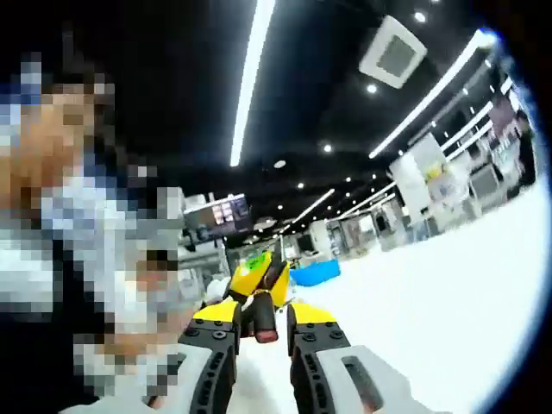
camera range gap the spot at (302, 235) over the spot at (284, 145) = 3560 mm.
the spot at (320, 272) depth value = 933 mm.
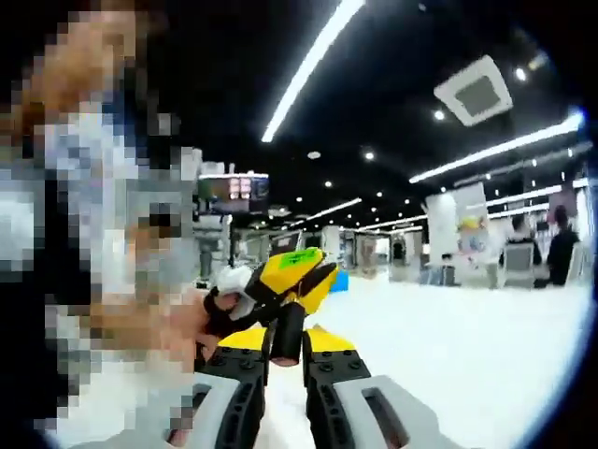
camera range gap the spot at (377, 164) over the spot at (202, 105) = 1503 mm.
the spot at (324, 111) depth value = 2561 mm.
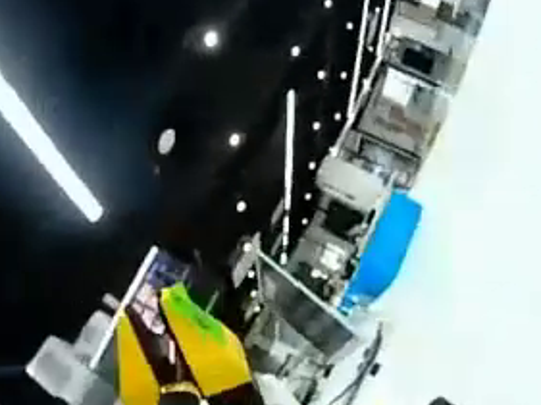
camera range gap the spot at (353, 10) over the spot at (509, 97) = 5091 mm.
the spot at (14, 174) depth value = 2454 mm.
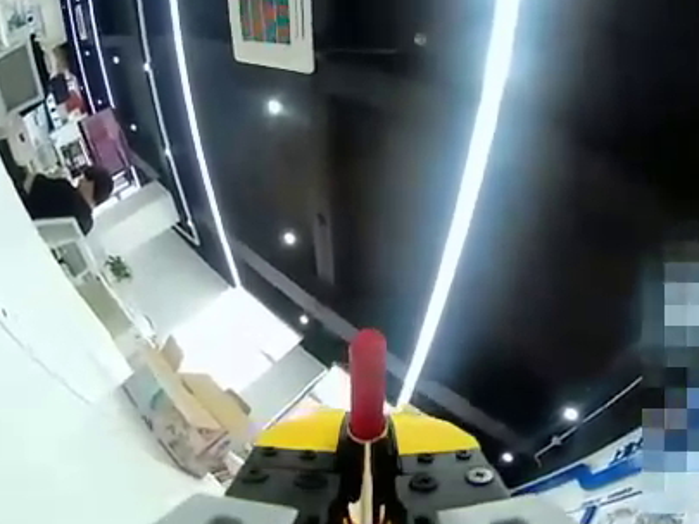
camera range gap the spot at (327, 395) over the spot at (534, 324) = 2723 mm.
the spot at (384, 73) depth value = 2201 mm.
